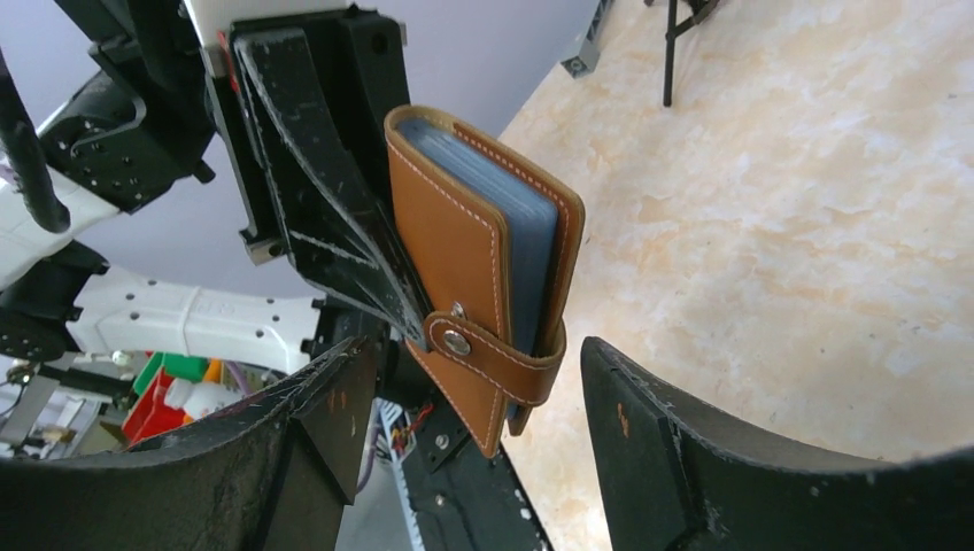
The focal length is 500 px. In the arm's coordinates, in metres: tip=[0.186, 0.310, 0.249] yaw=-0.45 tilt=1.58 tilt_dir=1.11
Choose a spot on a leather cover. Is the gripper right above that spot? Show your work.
Leather cover: pixel (451, 226)
Going straight down, the gripper lands at: (474, 347)
Gap right in the image ~ 0.017 m, after correcting for the viewing angle (in raw pixels, the point is left of the landing spot)
Gap up in the image ~ 0.018 m
Image right, in the arm's axes = (cos(yaw), sin(yaw)) = (cos(-0.45), sin(-0.45)) = (0.900, -0.435)
Image up, in the arm's axes = (-sin(yaw), cos(yaw)) = (0.435, 0.900)
Move = gap right * image right + gap up * image up = 0.017 * (0.900, -0.435) + 0.018 * (0.435, 0.900) = (0.023, 0.009) m
New position = tip + move = (0.186, 0.310) + (0.023, 0.009) = (0.209, 0.319) m
Length of the move = sqrt(0.023**2 + 0.009**2) = 0.025 m
Lined up (within 0.02 m)? 0.025 >= 0.02, so no
